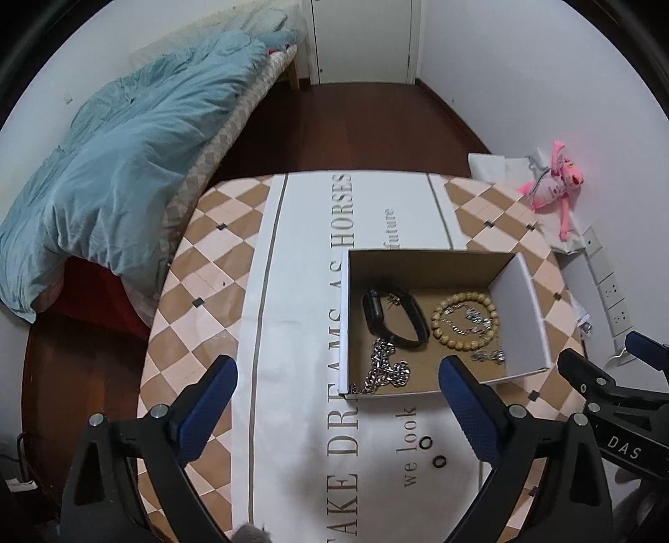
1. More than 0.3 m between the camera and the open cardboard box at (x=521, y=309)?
No.
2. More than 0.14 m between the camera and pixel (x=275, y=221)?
Yes.
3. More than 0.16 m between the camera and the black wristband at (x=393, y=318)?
Yes.
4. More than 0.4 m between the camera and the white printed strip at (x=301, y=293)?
No.
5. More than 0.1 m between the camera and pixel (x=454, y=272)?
Yes.
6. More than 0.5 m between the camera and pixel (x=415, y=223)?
No.
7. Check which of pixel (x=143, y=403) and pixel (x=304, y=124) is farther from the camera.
Pixel (x=304, y=124).
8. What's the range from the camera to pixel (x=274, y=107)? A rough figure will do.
Approx. 1.54 m.
